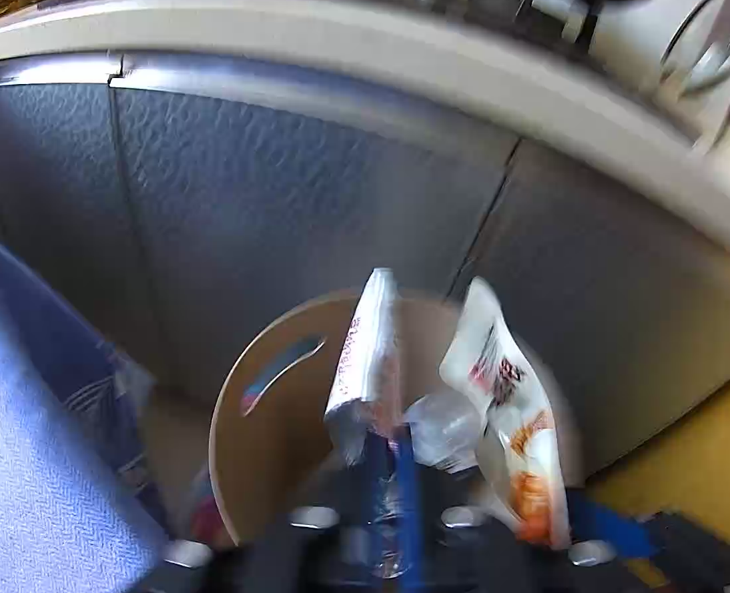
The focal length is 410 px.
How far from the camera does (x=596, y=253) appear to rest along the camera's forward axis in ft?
1.000

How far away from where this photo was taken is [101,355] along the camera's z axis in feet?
1.116

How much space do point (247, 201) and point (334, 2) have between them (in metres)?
0.196

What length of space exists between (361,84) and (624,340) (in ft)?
1.118

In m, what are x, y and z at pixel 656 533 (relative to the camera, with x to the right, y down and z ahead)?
(0.130, 0.103, 0.125)

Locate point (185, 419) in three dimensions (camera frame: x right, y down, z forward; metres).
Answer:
(-0.340, 0.225, 0.694)

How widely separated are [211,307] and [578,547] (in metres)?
0.491

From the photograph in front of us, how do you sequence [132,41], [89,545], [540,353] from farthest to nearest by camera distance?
1. [540,353]
2. [132,41]
3. [89,545]

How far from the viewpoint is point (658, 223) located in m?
0.266

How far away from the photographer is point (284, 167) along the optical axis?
13.13 inches

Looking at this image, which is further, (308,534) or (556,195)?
(556,195)

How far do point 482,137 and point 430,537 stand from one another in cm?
26.9

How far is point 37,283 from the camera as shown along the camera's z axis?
11.10 inches

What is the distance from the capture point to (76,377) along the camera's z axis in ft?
1.007

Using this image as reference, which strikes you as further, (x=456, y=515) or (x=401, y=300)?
(x=401, y=300)

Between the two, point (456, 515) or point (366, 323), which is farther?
point (366, 323)

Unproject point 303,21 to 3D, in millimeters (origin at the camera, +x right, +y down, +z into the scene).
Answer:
(-44, -187, 230)

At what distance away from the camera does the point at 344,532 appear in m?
0.077

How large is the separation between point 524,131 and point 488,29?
0.113 m

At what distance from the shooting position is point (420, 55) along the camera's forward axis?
23.1cm

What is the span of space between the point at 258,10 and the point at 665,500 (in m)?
0.703

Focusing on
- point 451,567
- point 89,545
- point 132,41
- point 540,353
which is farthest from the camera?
point 540,353

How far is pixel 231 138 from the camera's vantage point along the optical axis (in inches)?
12.81
